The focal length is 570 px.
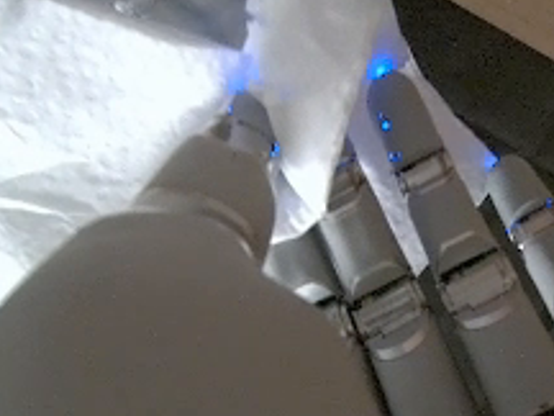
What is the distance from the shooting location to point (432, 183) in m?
0.124

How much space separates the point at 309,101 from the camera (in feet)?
0.398

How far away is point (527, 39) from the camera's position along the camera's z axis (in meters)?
0.524

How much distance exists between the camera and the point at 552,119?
51.0 cm
